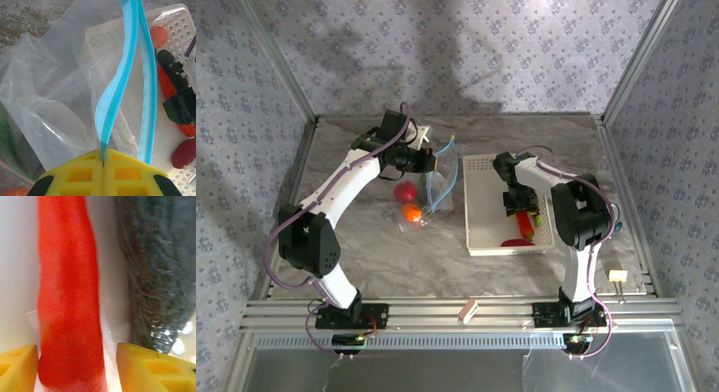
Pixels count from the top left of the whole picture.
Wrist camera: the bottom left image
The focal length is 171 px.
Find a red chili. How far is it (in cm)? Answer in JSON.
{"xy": [69, 291], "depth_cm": 7.1}
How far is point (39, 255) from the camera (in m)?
0.072
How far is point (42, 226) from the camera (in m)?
0.066
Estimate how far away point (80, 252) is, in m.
0.067
